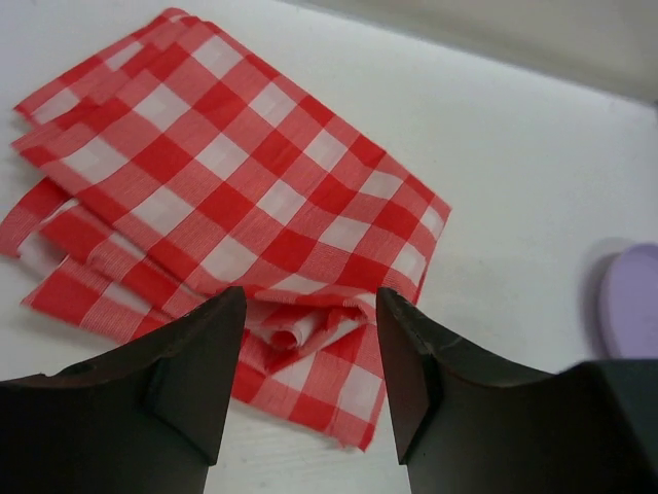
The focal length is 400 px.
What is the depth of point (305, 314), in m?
0.238
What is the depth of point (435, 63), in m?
0.465
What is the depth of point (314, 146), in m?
0.336
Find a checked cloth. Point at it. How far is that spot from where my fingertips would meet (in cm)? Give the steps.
Where the fingertips would meet: at (315, 296), depth ~ 14.9 cm
Checked cloth: at (235, 175), depth ~ 30.5 cm
Forward = object depth - fingertip depth = 30.5 - 14.9 = 15.6 cm
Right of the fingertips ~ -6.7 cm
Down from the fingertips ~ -7.5 cm
Straight-line distance = sqrt(forward**2 + right**2 + down**2) = sqrt(15.6**2 + (-6.7)**2 + (-7.5)**2) = 18.6 cm
